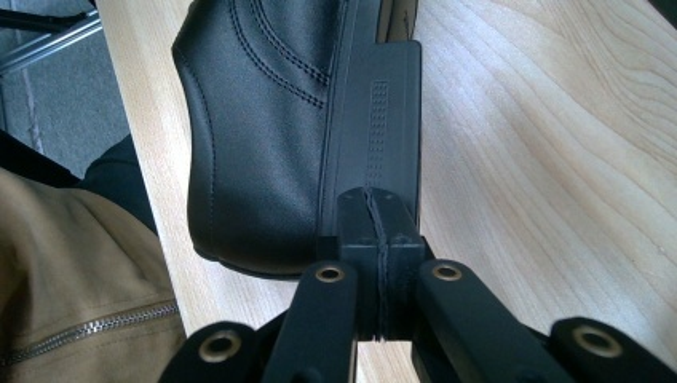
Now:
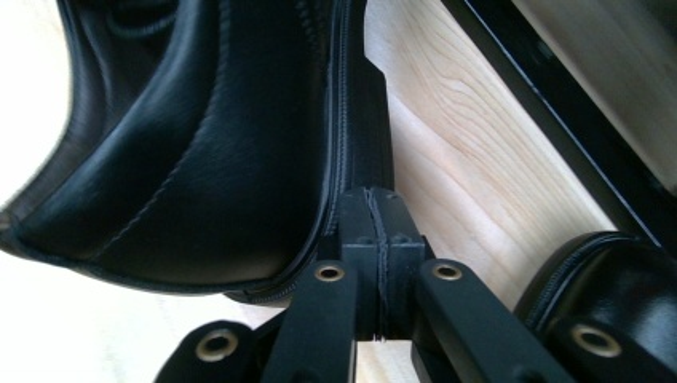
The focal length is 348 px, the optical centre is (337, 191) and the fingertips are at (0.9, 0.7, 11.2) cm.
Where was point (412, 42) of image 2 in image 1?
[588, 31]
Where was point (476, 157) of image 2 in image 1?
[668, 159]
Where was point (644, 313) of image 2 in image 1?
out of view
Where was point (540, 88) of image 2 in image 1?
out of view
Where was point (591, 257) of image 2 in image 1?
out of view
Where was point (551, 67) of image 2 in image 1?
out of view
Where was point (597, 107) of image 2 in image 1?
out of view
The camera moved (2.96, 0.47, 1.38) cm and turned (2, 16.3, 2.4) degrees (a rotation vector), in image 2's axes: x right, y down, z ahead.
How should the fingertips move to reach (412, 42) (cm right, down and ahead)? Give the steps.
In image 1: (588, 31)
Lens distortion: small
Corrected for the turn = (588, 31) rotated by (-2, -16.3, -2.4) degrees = (453, 59)
Shift in x = 453 - 412 = 41 px
Pixels from centre = 453 - 337 = 116 px
Depth = (focal length * move right - pixels from centre * move ahead) / shift = (348 * 2.96 - 116 * 1.38) / 41 = (1030.08 - 160.08) / 41 = 870 / 41 = 21.2 cm
Right of the camera = (x - centre x) * depth / focal length = (412 - 337) * 21.2 / 348 = 4.6 cm
Down from the camera = (y - centre y) * depth / focal length = (42 - 191) * 21.2 / 348 = -9.1 cm
From the fingertips = (right, down, depth) - fingertips = (4.6, -9.1, 21.2) - (0.9, 0.7, 11.2) = (3.7, -9.8, 10.0) cm
Between the fingers? no
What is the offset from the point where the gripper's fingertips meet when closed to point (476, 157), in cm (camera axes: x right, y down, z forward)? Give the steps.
In image 1: (668, 159)
Lens distortion: small
Corrected for the turn = (668, 159) rotated by (-2, -16.3, -2.4) degrees = (515, 167)
Shift in x = 515 - 476 = 39 px
Pixels from centre = 515 - 337 = 178 px
Depth = (focal length * move right - pixels from centre * move ahead) / shift = (348 * 2.96 - 178 * 1.38) / 39 = (1030.08 - 245.64) / 39 = 784.44 / 39 = 20.1 cm
Right of the camera = (x - centre x) * depth / focal length = (476 - 337) * 20.1 / 348 = 8.0 cm
Down from the camera = (y - centre y) * depth / focal length = (157 - 191) * 20.1 / 348 = -2.0 cm
From the fingertips = (right, down, depth) - fingertips = (8.0, -2.0, 20.1) - (0.9, 0.7, 11.2) = (7.1, -2.7, 8.9) cm
Between the fingers? no
